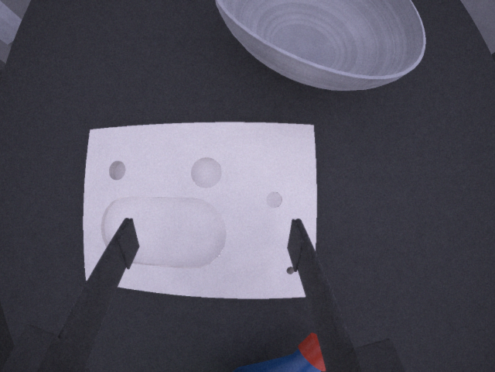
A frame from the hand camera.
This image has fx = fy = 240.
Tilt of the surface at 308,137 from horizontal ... 0°
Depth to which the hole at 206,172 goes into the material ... 0.6 centimeters
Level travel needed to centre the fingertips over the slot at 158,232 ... 4.3 centimeters
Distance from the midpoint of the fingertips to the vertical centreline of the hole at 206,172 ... 4.1 centimeters
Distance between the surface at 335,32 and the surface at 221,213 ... 20.0 centimeters
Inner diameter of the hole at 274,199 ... 1.1 centimeters
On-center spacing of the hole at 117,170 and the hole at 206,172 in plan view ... 7.2 centimeters
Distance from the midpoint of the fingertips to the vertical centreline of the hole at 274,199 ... 4.6 centimeters
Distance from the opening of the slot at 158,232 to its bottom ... 0.5 centimeters
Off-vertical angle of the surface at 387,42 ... 32°
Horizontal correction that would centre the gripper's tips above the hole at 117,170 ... 9.0 centimeters
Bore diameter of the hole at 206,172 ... 2.2 centimeters
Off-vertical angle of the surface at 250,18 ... 41°
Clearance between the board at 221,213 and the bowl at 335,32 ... 3.0 centimeters
